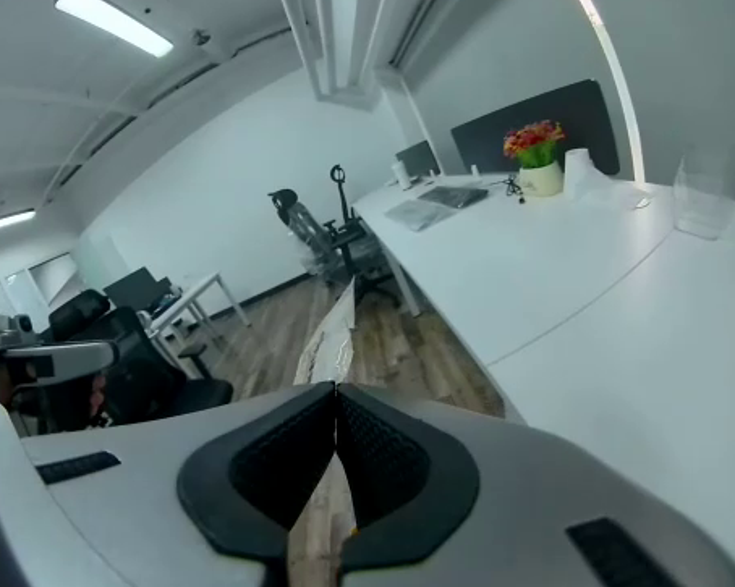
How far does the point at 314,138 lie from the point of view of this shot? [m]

2.482 m, roughly.

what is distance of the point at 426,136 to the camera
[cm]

Looks like 195.3 cm.

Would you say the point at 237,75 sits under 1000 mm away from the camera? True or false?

False.

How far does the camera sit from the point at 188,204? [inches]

The depth is 100.4 in.

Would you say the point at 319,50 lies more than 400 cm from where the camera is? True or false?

False.

